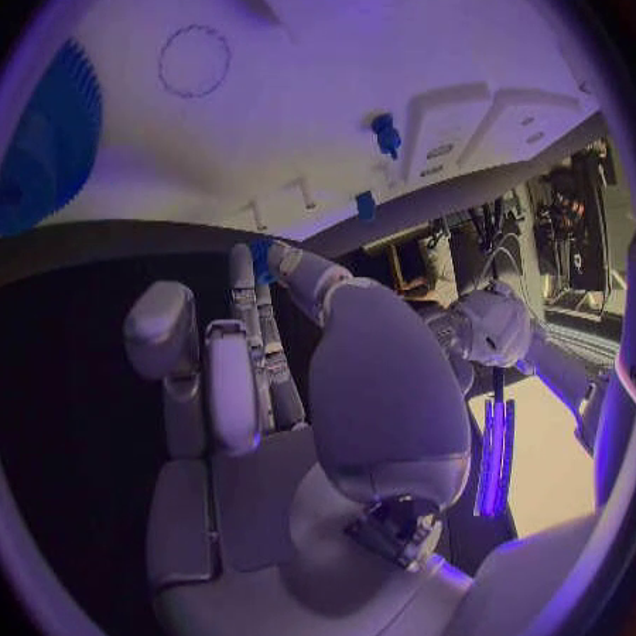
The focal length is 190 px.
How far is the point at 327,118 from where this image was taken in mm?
83

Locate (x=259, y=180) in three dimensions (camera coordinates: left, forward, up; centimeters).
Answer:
(4.1, 11.8, 7.8)

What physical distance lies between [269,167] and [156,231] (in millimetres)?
96

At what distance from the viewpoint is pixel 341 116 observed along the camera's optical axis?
0.278 feet

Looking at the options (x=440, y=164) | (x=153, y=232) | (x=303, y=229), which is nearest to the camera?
(x=153, y=232)

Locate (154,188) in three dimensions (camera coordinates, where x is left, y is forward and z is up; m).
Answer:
(0.090, 0.073, 0.058)

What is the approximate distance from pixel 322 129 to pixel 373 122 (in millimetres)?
34

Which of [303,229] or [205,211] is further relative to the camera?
[303,229]

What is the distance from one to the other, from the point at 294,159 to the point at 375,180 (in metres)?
0.104

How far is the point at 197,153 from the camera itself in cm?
7.0

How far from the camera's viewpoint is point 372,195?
0.213 meters

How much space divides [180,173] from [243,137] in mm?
38

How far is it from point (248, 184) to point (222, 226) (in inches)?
2.46

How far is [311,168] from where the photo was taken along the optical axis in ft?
0.422

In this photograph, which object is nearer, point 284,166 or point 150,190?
point 150,190

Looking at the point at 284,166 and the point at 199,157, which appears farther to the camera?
the point at 284,166

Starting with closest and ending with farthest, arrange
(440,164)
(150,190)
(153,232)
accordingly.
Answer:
1. (150,190)
2. (153,232)
3. (440,164)

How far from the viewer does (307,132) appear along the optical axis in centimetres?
9.0

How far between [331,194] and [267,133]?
0.112 metres

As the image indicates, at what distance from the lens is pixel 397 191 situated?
216 millimetres

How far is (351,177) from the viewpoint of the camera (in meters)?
0.159

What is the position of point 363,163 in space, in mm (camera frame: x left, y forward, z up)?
(-40, 140, 105)

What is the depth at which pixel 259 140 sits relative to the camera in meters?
0.083
